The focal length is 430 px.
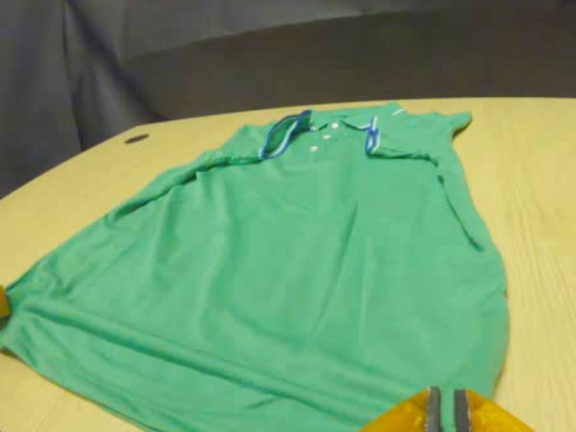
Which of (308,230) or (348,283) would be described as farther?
(308,230)

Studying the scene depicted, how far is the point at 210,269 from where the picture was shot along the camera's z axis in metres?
0.30

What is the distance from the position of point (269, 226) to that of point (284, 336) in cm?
13.8

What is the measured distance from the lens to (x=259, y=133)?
608 mm

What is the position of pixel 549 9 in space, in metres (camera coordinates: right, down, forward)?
(0.389, -0.400, 0.499)

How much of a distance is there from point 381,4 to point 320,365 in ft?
2.20

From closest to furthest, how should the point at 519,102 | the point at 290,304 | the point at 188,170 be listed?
the point at 290,304
the point at 188,170
the point at 519,102

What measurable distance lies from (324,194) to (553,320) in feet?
0.79

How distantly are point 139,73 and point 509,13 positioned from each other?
83.8 cm

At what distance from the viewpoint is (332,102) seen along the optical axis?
2.569ft

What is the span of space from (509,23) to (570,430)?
2.239 ft

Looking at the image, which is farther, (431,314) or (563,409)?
(431,314)

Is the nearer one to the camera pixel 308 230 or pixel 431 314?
pixel 431 314

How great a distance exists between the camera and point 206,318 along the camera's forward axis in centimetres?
25.1

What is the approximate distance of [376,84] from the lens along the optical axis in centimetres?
72.4

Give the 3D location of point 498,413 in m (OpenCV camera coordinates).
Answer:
(0.061, 0.074, 0.106)

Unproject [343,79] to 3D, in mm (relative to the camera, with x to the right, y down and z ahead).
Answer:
(90, -291, 742)

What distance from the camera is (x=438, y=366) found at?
173 mm

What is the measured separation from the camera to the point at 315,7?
68.3cm

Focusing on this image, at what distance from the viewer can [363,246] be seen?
0.29 meters

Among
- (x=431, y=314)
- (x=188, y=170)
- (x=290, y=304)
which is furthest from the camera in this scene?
(x=188, y=170)

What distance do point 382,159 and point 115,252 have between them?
0.977ft

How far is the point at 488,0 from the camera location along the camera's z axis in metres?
0.54
